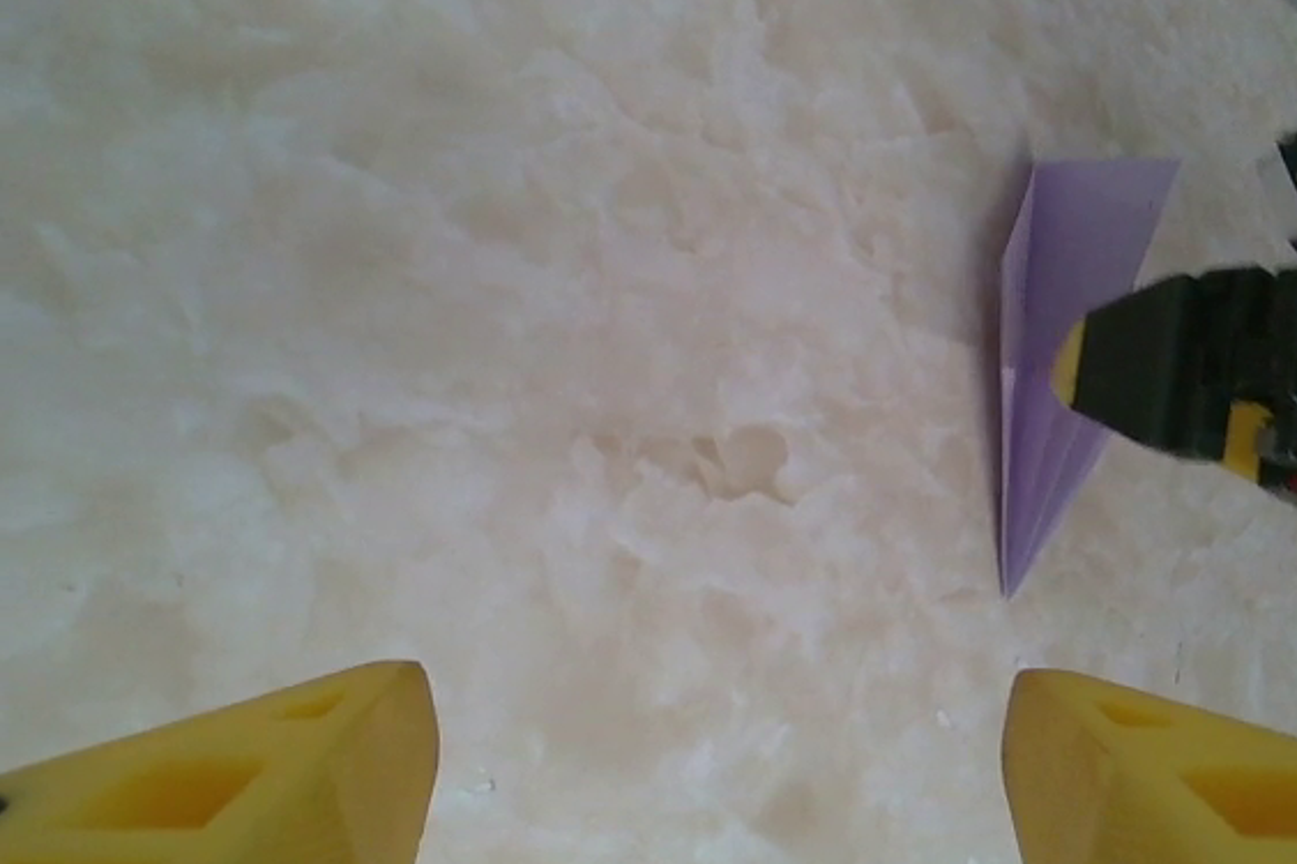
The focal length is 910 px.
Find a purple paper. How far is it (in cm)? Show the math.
Pixel: (1088, 213)
Endpoints: (1000, 550), (1103, 163)
Size in pixels = sqrt((1103 - 1000)**2 + (550 - 163)**2) = 400 px
Actual size ~ 18.1 cm
Distance = focal length * actual size / size in pixels = 910 * 18.1 / 400 = 41.2 cm
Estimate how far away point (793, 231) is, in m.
0.341
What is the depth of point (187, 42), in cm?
23.3
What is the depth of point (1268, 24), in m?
0.638
